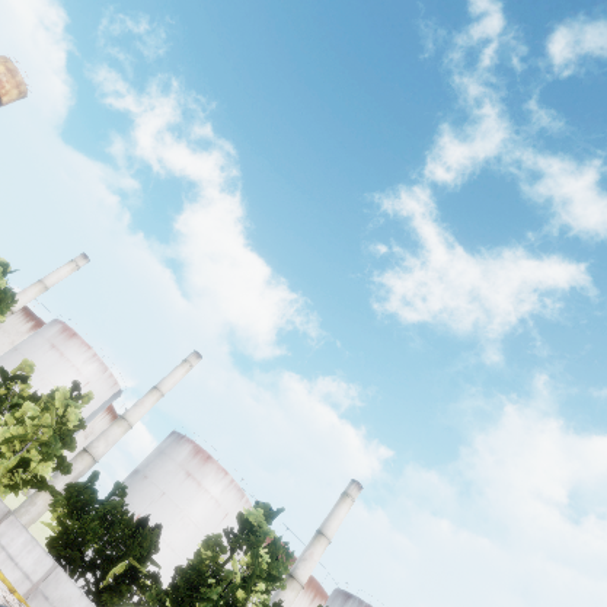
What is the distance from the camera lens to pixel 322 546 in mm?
48073

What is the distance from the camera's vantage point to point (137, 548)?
76.5ft

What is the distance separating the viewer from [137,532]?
24115 mm

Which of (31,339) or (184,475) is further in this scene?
(31,339)

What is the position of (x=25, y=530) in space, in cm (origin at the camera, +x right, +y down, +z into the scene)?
(-1130, 910, 1902)

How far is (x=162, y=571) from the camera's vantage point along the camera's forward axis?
149 feet

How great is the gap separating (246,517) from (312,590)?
70.0m

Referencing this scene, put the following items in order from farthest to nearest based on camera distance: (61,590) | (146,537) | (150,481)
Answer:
(150,481), (146,537), (61,590)

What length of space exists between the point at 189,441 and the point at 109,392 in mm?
13506

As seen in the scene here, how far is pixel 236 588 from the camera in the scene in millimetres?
21115

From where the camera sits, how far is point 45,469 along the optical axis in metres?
22.0

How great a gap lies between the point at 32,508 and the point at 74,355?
53.4 feet

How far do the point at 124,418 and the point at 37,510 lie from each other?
1127 centimetres

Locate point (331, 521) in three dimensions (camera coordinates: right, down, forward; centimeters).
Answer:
(262, 2221, 4947)

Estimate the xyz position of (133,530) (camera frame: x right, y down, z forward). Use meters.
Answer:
(-8.86, 11.58, 24.42)

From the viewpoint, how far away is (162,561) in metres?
45.5

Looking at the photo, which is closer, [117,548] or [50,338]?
[117,548]

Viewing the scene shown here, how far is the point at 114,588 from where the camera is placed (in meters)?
21.4

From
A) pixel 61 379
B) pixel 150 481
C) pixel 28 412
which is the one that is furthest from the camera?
pixel 61 379

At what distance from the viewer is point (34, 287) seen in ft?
188

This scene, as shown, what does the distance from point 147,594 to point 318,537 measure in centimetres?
3175

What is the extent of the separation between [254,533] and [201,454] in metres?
29.0

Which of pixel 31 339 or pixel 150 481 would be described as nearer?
pixel 150 481
